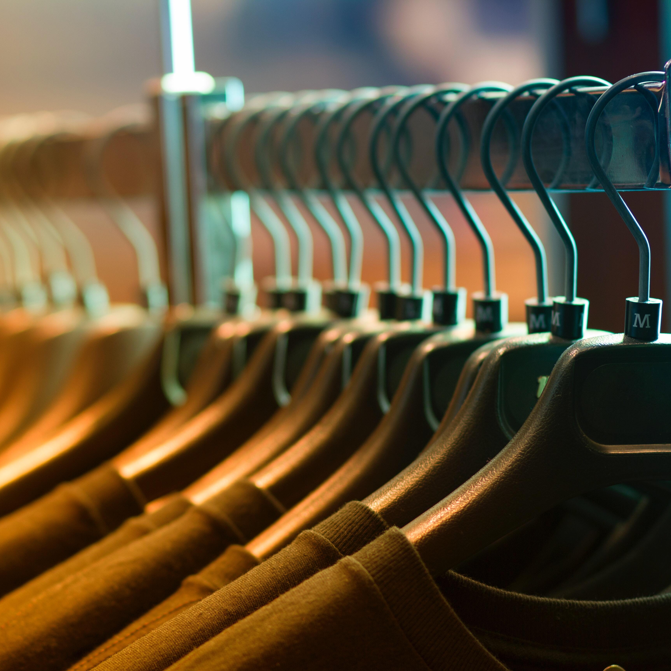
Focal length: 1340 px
1. depth of the metal hanger hook near 543,189
A. 0.444 m
B. 0.151 m
C. 0.259 m
A. 0.444 m
2. what is distance of point 505,382 to the camera
A. 0.796 m
B. 0.433 m
B. 0.433 m
3. Which sits closer to the camera, the hanger hook near 643,304 or point 235,340, in this frame?
A. point 235,340
B. the hanger hook near 643,304
B. the hanger hook near 643,304
4. From where this photo was taken, how far away is point 645,397?
A. 0.279 m
B. 0.409 m
C. 0.600 m
B. 0.409 m
5. dist the metal hanger hook near 543,189 to the hanger hook near 643,304?
A. 0.034 m
B. 0.058 m
C. 0.019 m
B. 0.058 m
6. How far off is point 229,423 from point 645,397?
A. 0.194 m
B. 0.352 m
A. 0.194 m
7. how far apart point 235,340 and point 505,382
A. 0.061 m
B. 0.291 m
C. 0.103 m
D. 0.173 m
D. 0.173 m
8. Compute the depth of point 229,423 in camera coordinates.
A. 0.554 m
B. 0.813 m
A. 0.554 m
